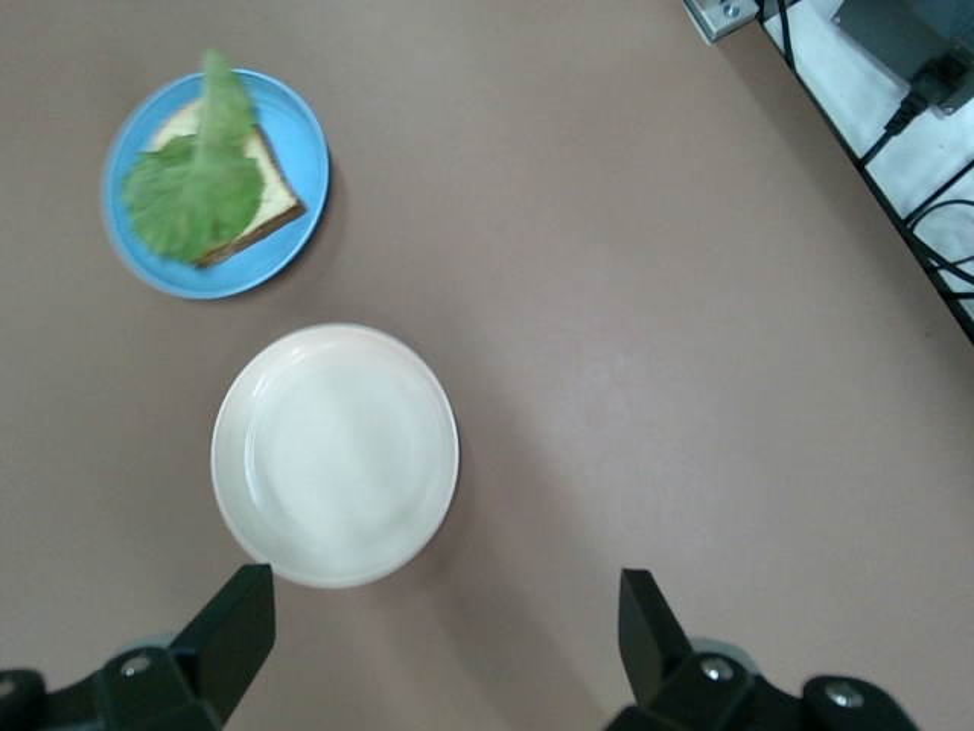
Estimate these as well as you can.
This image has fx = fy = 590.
Were the lettuce leaf moved across to the gripper's other side, would it appear left of the gripper in the image? Answer in JSON. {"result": "no"}
For someone facing the lens head-on, which arm, right or left, would have to reach across their body to touch the lettuce leaf? Answer in JSON. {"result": "left"}
